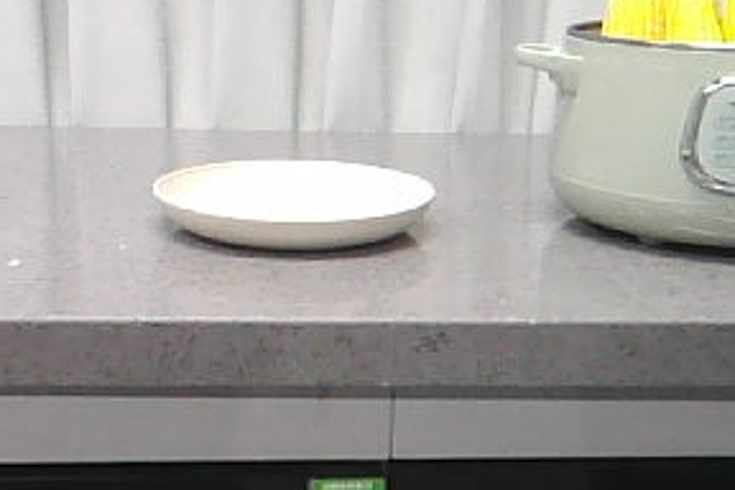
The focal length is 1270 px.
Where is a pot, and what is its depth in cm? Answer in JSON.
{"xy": [687, 144], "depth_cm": 77.8}
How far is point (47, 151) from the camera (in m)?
1.154
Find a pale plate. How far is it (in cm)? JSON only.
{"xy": [243, 190], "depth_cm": 97.2}
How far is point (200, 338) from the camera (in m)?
0.698
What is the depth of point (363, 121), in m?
1.269
